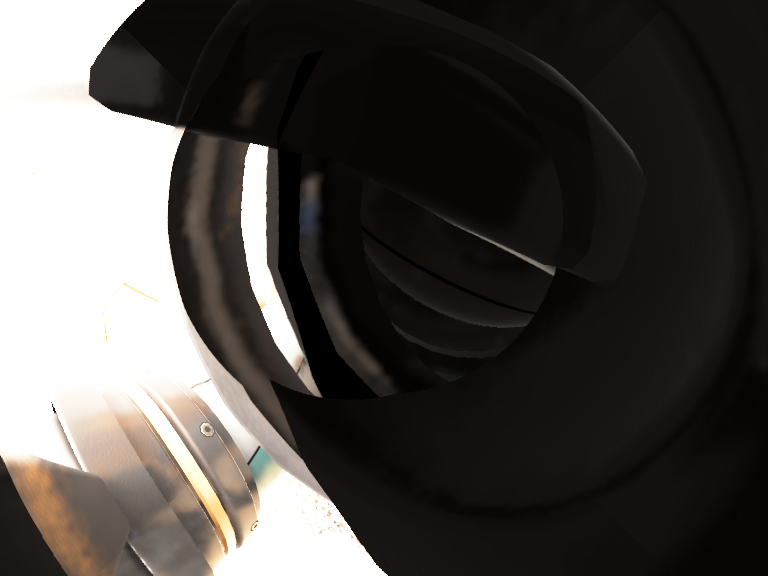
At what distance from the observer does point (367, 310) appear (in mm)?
27

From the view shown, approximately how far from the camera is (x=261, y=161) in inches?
72.98

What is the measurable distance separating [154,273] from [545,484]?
2711 millimetres

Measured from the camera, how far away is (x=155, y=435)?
4.2 centimetres

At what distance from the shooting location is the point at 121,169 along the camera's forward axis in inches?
56.29

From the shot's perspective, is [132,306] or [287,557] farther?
[132,306]

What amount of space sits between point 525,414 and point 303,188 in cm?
2.7

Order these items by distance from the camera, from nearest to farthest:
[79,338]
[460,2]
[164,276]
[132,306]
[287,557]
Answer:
[460,2], [287,557], [79,338], [132,306], [164,276]

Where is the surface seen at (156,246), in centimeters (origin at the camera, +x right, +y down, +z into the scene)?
(-198.0, -36.1, 197.3)

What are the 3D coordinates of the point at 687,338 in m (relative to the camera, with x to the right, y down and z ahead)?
(0.031, 0.005, 0.018)

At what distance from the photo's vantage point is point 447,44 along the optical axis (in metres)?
0.013

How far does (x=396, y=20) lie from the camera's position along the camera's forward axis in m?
0.013

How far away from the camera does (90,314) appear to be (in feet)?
4.004

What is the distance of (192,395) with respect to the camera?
0.061m

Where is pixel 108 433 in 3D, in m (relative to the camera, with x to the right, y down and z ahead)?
(-0.052, 0.027, 0.032)

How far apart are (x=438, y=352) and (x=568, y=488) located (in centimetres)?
3.5

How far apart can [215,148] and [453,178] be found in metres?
0.019

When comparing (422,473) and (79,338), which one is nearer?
(422,473)

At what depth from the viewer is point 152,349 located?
34.32 inches

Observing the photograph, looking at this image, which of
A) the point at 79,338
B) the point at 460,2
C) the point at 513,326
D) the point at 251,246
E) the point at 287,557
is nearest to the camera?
the point at 460,2

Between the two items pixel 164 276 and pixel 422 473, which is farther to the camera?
pixel 164 276

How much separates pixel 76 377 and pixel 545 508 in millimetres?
2086

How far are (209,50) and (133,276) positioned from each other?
2594 millimetres
